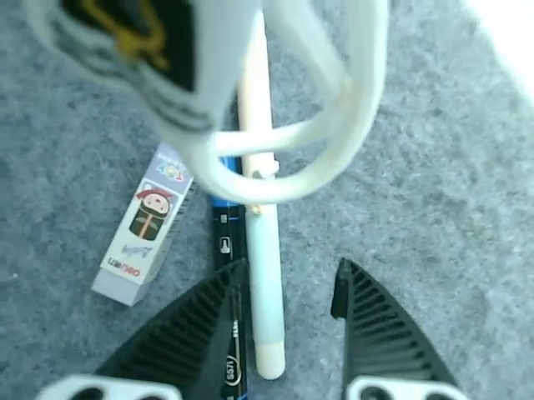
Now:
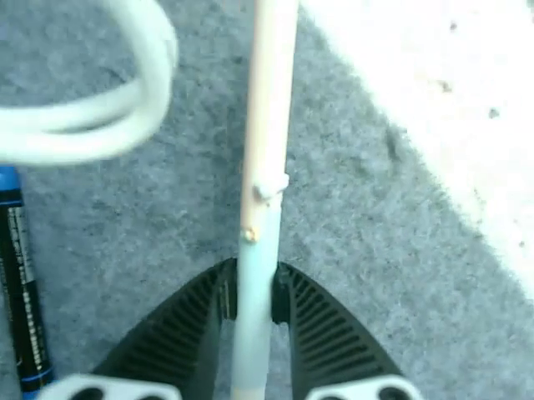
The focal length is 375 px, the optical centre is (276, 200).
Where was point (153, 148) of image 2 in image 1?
[351, 185]
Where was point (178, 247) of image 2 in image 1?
hidden
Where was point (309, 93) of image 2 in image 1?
[502, 151]
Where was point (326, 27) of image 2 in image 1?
[522, 94]
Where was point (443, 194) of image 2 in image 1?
out of view
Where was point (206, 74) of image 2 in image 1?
[409, 123]
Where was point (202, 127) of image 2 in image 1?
[399, 170]
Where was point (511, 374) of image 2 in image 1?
out of view
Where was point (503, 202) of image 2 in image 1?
out of view
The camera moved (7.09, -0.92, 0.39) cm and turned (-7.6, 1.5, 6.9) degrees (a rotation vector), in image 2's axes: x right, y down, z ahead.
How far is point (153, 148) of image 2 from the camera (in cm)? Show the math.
In image 1: (351, 185)
Lens distortion: small
Without the rotation = (351, 185) rotated by (7.6, -1.5, -6.9) degrees = (337, 126)
Disparity in x = 337 - 153 = 184 px
Pixels from centre = 337 - 276 = 61 px
Depth = (focal length × move right - pixels from centre × move ahead) / disparity = (375 × 7.09 - 61 × 0.39) / 184 = (2658.75 - 23.79) / 184 = 2634.96 / 184 = 14.3 cm
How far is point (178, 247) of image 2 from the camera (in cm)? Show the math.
In image 1: hidden, so can't triangulate
Depth by eye ≈ 14.9 cm
